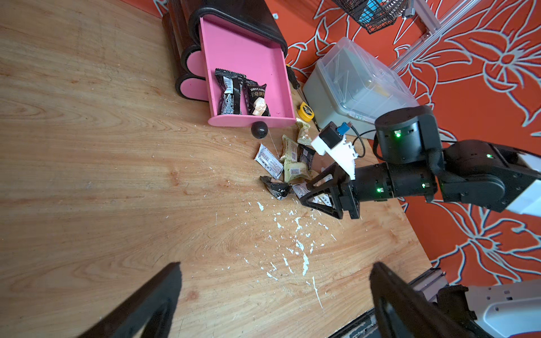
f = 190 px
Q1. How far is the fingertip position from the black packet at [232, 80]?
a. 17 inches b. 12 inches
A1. b.

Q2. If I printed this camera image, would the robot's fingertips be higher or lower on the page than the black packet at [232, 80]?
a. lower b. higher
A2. a.

